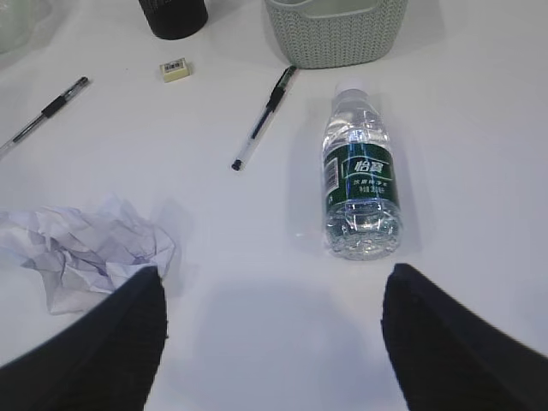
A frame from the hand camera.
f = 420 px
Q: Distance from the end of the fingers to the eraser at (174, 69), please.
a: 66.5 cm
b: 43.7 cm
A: b
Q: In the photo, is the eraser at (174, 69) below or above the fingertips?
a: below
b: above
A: b
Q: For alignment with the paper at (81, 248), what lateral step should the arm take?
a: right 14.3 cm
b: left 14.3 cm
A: b
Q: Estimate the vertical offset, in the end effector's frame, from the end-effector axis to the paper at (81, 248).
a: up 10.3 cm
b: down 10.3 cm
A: b
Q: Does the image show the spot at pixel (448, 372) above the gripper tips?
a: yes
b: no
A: b
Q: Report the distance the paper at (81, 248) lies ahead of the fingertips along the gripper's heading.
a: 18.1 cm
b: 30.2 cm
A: a
